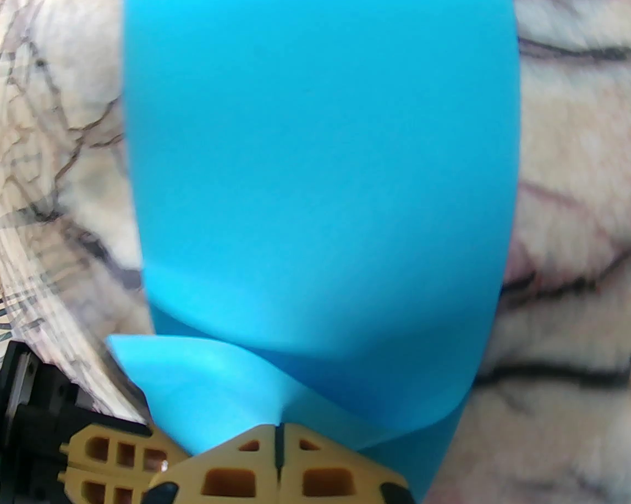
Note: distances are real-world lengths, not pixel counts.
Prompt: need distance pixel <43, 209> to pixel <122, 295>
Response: 0.101 meters.

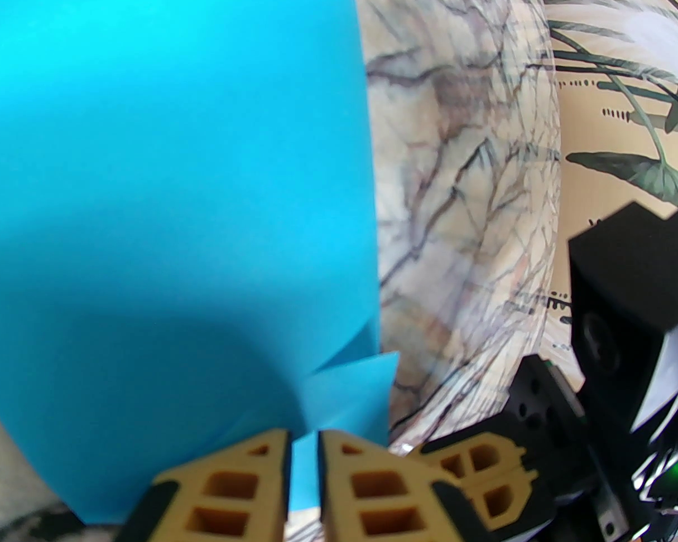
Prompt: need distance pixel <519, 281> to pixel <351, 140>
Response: 0.268 meters.

